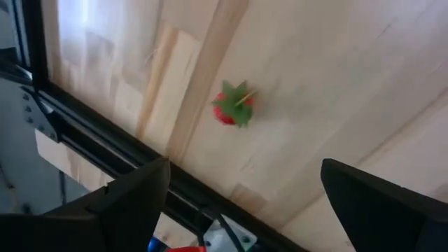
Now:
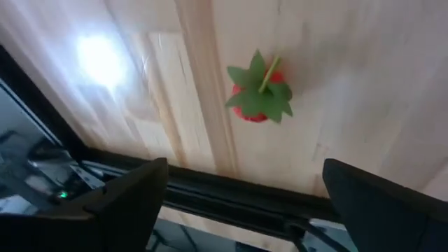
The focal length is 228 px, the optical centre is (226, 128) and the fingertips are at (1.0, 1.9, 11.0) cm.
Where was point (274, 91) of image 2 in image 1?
[243, 110]
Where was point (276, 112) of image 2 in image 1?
[239, 123]
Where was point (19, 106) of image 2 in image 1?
[12, 5]
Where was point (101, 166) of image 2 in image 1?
[56, 104]
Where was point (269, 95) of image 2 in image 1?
[239, 110]
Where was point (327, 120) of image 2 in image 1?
[264, 144]
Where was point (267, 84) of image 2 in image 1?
[242, 103]
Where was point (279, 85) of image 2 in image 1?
[248, 107]
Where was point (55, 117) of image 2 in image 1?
[39, 39]
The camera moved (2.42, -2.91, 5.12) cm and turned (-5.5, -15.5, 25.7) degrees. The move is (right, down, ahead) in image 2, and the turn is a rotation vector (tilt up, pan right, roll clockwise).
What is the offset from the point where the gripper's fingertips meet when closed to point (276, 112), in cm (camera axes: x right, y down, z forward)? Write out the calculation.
Same point in image 1: (239, 123)
Lens distortion: small
With the camera's turn undone = (239, 123) rotated by (5.5, 15.5, -25.7) degrees = (293, 81)
Disparity in y = 81 - 112 = -31 px
Pixels from centre = 81 - 128 = -47 px
Depth = (focal length * move down - pixels from centre * move ahead) / disparity = (228 * (-2.91) - (-47) * 5.12) / (-31) = (-663.48 - (-240.64)) / (-31) = -422.84 / (-31) = 13.6 cm
Right of the camera = (x - centre x) * depth / focal length = (276 - 226) * 13.6 / 228 = 3.0 cm
Down from the camera = (y - centre y) * depth / focal length = (112 - 128) * 13.6 / 228 = -1.0 cm
Offset = (right, down, depth) - fingertips = (3.0, -1.0, 13.6) - (1.0, 1.9, 11.0) = (2.0, -2.9, 2.6) cm
Between the fingers? no
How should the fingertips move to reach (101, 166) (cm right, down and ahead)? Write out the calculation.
Same point in image 1: (56, 104)
Lens distortion: small
With the camera's turn undone = (56, 104) rotated by (5.5, 15.5, -25.7) degrees = (137, 141)
Disparity in x = 137 - 101 = 36 px
Pixels from centre = 137 - 226 = -89 px
Depth = (focal length * move right - pixels from centre * move ahead) / disparity = (228 * 2.42 - (-89) * 5.12) / 36 = (551.76 - (-455.68)) / 36 = 1007.44 / 36 = 28.0 cm
Right of the camera ≈ -15.5 cm
Down from the camera ≈ 4.8 cm
Offset = (right, down, depth) - fingertips = (-15.5, 4.8, 28.0) - (1.0, 1.9, 11.0) = (-16.5, 2.9, 17.0) cm
Between the fingers? no
